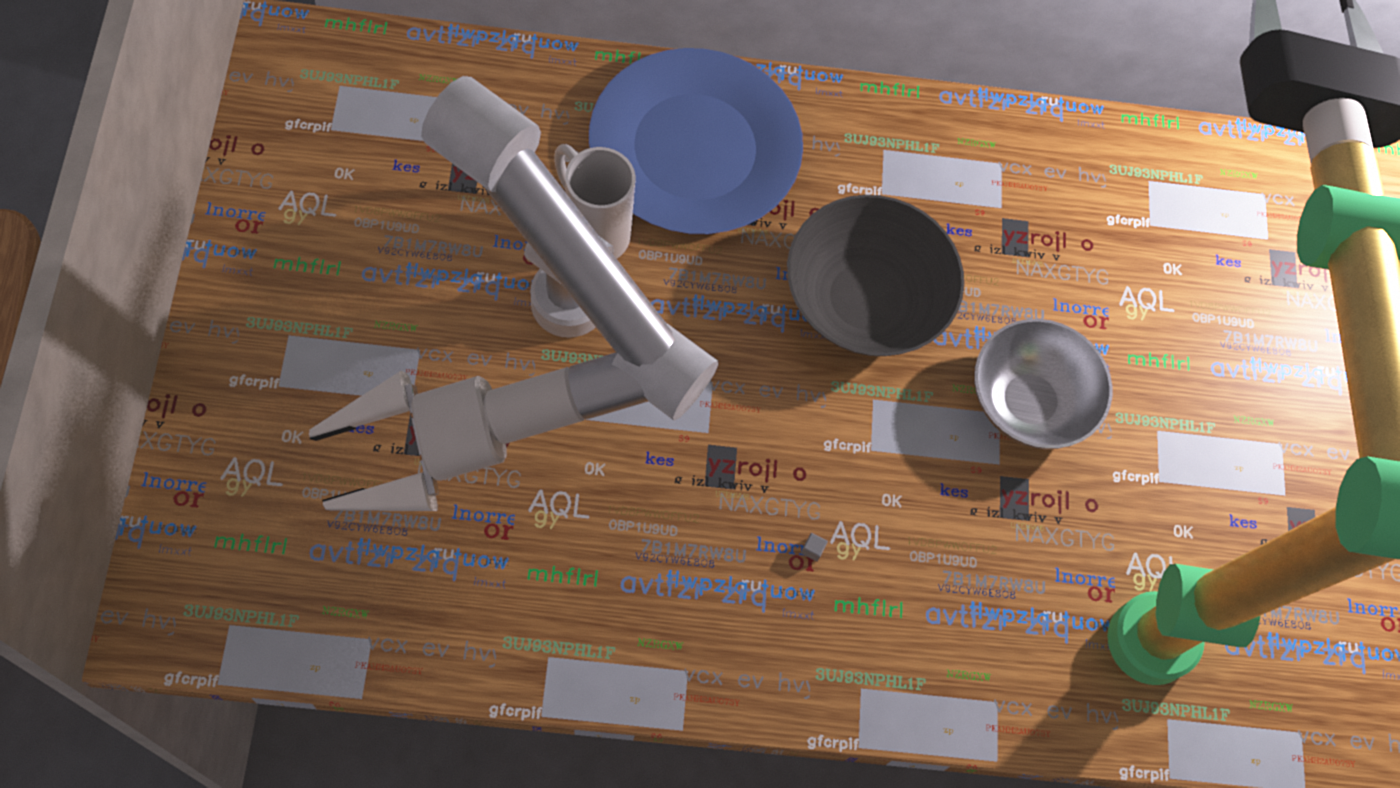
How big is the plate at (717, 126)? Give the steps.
True span ~ 18.5 cm
Opposite edges: (635, 180), (779, 87)
Apparent span = sqrt((779 - 635)**2 + (180 - 87)**2) = 171 px
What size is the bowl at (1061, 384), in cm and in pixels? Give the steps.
True span ~ 13.1 cm
Opposite edges: (975, 384), (1111, 384)
Apparent span = 1111 - 975 = 136 px
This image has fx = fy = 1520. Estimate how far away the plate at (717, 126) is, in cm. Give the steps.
Depth = focal length * true span / apparent span = 1520 * 18.5 / 171 = 164.4 cm
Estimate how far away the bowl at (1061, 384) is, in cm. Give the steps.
Depth = focal length * true span / apparent span = 1520 * 13.1 / 136 = 146.4 cm
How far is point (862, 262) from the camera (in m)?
1.546
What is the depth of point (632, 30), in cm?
201.6
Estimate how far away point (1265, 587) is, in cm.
114.5
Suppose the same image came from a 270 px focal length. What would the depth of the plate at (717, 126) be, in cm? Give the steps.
Depth = focal length * true span / apparent span = 270 * 18.5 / 171 = 29.2 cm
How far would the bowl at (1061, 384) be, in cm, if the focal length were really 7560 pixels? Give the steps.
Depth = focal length * true span / apparent span = 7560 * 13.1 / 136 = 728.2 cm
